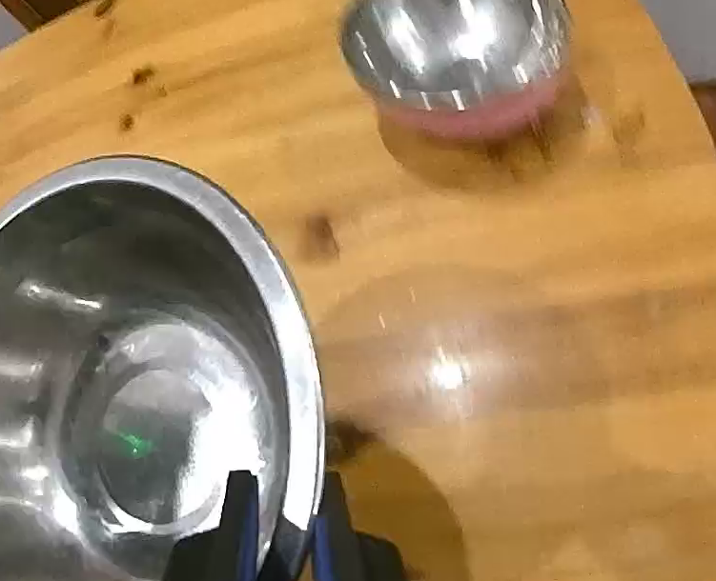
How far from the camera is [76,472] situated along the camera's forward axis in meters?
0.175

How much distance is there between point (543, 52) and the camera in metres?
0.263

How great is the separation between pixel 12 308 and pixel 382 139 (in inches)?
9.25

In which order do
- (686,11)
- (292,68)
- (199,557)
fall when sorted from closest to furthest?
(199,557), (292,68), (686,11)

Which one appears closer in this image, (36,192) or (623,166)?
(36,192)

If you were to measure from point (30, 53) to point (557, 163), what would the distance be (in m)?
0.522

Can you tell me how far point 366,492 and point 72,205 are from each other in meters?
0.190

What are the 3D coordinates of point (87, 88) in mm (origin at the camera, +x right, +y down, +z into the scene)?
(-229, -182, 447)

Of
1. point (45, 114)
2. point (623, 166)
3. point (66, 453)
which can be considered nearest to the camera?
point (66, 453)

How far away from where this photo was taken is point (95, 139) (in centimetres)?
41.7

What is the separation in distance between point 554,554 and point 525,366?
0.297 feet

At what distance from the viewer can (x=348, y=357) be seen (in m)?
0.297

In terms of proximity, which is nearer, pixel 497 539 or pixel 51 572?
pixel 51 572

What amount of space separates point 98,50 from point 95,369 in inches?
15.89

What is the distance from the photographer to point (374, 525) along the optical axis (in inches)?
10.34

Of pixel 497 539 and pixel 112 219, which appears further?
pixel 497 539

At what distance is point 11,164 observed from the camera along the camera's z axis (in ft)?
1.454

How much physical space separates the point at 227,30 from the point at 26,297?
0.325 meters

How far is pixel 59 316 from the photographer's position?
179mm

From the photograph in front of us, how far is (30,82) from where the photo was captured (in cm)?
48.5

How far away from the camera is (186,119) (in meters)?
0.394

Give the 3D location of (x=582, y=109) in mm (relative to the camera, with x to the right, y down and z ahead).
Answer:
(133, -107, 314)

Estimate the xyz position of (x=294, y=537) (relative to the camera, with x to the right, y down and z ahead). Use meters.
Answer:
(-0.012, 0.048, 0.105)
